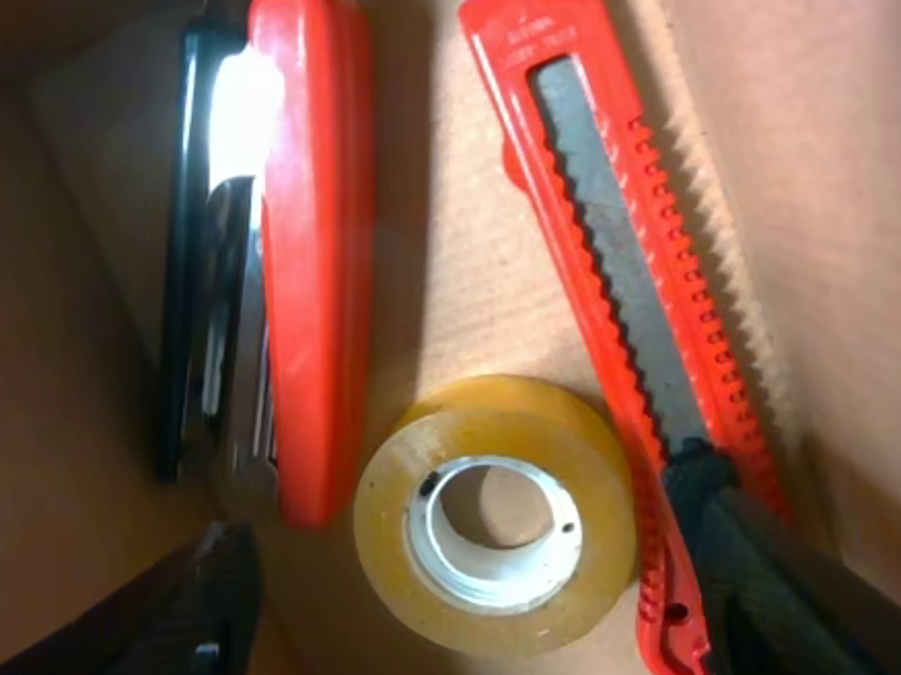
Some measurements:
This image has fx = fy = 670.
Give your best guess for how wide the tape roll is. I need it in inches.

roughly 2.2 inches

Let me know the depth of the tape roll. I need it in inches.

roughly 5.4 inches

